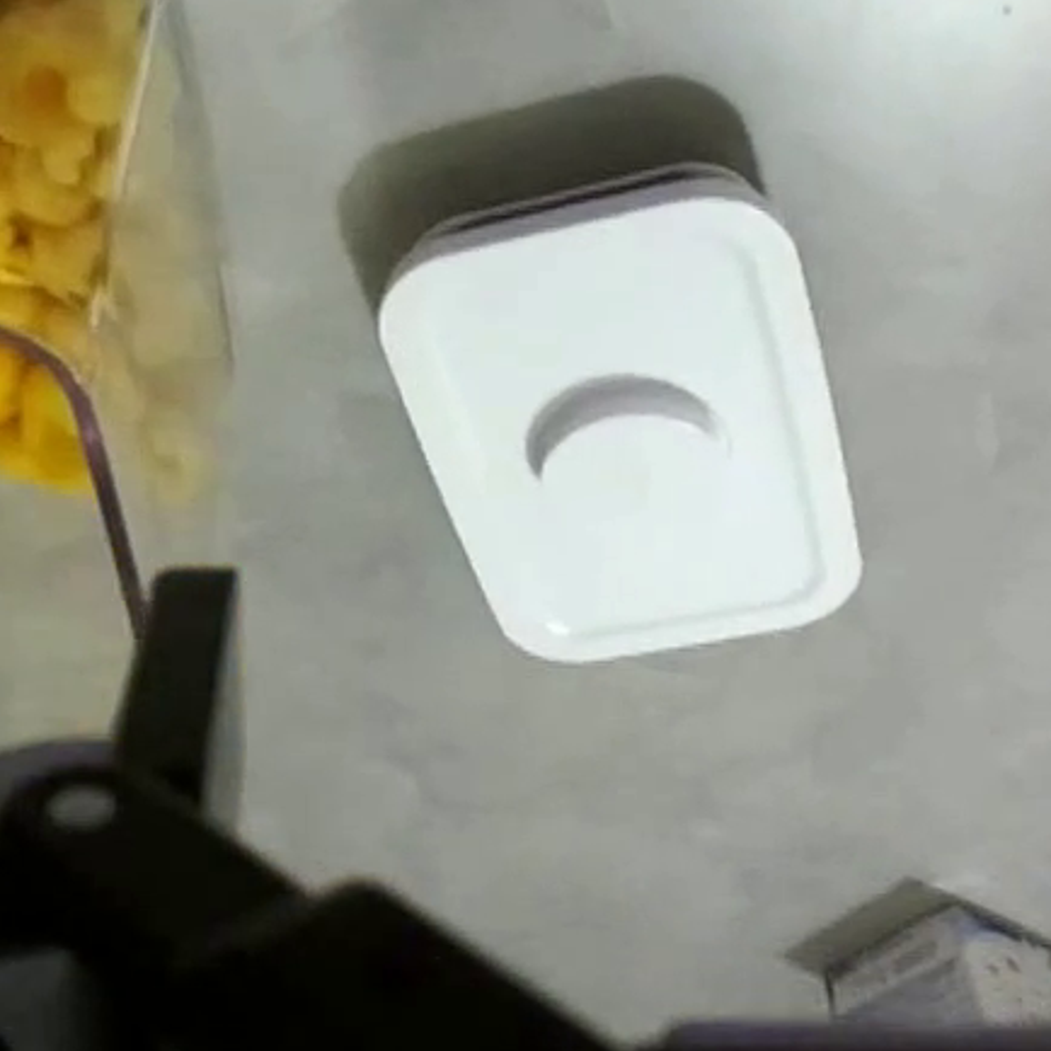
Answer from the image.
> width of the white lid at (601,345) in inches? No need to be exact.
4 in
